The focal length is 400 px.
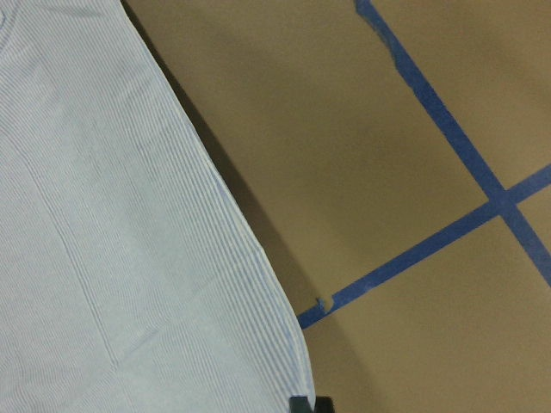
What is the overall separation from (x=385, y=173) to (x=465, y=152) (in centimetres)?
4.6

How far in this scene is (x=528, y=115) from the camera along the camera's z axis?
0.219 m

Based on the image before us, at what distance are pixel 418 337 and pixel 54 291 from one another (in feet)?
0.860

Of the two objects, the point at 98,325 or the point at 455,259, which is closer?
the point at 455,259

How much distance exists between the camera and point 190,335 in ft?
0.796

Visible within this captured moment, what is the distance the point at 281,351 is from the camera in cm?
19.0

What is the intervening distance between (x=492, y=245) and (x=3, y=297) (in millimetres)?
356

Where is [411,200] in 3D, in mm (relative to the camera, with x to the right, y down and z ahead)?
(82, -3, 241)

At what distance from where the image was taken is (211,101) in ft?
0.859

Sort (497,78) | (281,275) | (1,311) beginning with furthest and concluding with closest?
1. (1,311)
2. (281,275)
3. (497,78)

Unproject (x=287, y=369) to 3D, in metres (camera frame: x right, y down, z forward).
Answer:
(0.005, 0.077, 0.186)

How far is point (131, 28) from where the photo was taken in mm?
264

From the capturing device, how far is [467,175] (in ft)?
0.758

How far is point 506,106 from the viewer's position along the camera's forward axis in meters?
0.221

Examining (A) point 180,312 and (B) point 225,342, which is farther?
(A) point 180,312

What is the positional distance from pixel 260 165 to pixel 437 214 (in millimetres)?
114

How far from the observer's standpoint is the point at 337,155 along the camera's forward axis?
0.248 metres

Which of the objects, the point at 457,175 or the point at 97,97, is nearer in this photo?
the point at 457,175

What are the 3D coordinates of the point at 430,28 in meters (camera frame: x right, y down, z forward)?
(0.087, -0.100, 0.226)

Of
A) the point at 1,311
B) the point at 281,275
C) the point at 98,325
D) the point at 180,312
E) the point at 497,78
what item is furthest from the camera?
the point at 1,311

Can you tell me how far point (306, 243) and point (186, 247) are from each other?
0.077 meters

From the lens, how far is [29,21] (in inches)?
11.33

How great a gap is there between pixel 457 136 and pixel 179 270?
18.3 cm
